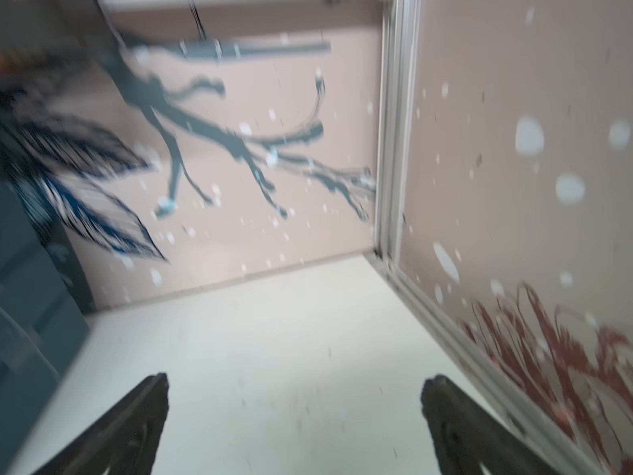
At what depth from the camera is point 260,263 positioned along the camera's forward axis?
54.8cm

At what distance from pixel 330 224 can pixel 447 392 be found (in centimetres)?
49.1

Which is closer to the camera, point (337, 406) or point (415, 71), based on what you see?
point (337, 406)

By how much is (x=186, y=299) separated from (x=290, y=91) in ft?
1.251

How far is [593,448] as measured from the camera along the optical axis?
297mm

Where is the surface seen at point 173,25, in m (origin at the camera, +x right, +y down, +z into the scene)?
(-0.207, -0.285, 0.369)

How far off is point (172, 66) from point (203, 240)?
0.894 feet

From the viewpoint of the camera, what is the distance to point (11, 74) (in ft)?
0.723

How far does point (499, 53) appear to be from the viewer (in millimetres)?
303

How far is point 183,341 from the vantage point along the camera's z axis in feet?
1.250

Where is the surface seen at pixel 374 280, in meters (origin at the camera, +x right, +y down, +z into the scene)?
(0.098, 0.069, 0.483)

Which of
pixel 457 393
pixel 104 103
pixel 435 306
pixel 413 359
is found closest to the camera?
pixel 457 393

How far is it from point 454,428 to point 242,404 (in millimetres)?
283

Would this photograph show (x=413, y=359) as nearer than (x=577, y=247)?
No

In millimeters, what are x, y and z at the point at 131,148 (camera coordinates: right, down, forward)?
(-302, -135, 414)

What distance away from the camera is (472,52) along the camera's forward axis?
0.333m

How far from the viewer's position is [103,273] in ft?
1.512

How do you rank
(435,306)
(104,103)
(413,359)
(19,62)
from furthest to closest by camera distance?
(435,306), (104,103), (413,359), (19,62)

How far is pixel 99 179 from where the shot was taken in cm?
41.4

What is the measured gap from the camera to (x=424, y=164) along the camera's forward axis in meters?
0.454

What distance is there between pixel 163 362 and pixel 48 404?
131mm

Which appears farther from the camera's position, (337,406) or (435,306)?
(435,306)

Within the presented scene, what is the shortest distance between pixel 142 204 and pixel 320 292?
0.341 meters
